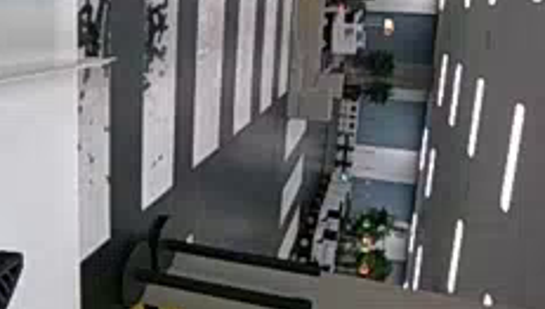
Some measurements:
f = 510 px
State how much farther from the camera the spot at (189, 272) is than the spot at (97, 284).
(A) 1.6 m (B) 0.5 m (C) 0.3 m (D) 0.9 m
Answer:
D
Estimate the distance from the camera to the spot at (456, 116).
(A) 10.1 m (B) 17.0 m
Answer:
A
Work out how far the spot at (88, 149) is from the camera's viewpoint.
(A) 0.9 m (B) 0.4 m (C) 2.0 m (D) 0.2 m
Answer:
C
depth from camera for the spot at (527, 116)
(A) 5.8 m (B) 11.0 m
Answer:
A
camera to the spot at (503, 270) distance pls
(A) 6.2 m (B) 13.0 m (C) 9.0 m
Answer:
A
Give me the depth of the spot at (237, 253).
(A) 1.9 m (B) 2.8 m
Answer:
B
